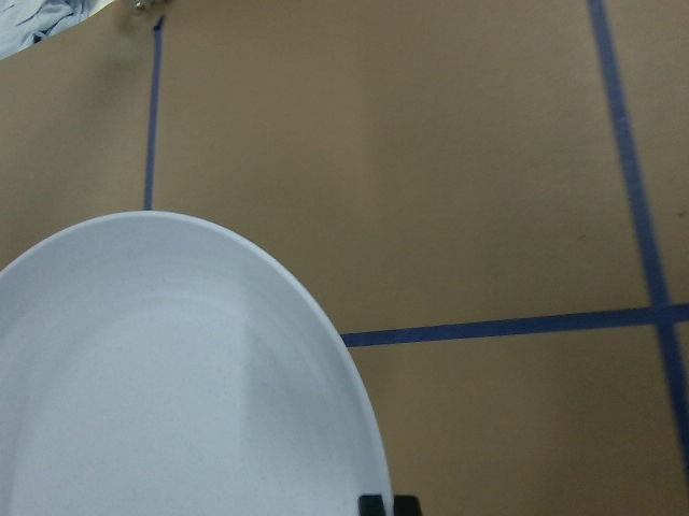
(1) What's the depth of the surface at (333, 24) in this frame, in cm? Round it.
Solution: About 42 cm from the camera.
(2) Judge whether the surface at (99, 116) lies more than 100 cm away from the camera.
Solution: No.
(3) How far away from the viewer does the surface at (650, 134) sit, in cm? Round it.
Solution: 30 cm from the camera.
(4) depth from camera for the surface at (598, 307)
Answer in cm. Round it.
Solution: Close to 29 cm.
